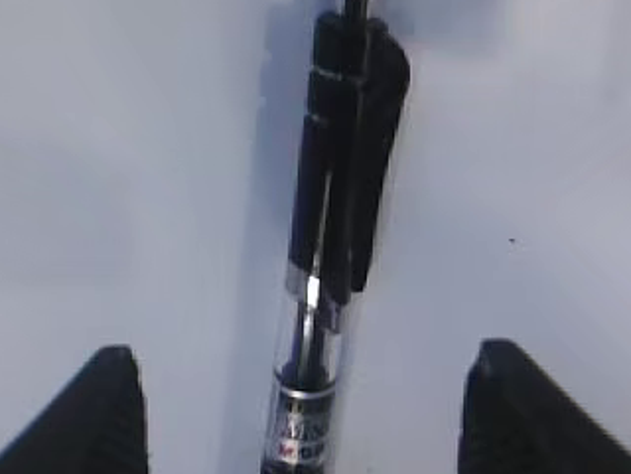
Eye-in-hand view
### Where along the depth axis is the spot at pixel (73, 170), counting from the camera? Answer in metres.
about 0.165m

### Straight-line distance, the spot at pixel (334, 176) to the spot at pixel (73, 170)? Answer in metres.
about 0.045m

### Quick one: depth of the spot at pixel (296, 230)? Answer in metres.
about 0.162m

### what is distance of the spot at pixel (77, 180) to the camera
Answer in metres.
about 0.166m

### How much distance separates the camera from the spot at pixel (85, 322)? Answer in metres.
about 0.178m

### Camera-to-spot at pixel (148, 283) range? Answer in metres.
about 0.175m

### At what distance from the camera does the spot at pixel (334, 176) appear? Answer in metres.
about 0.156m

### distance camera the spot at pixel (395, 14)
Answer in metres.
about 0.156m

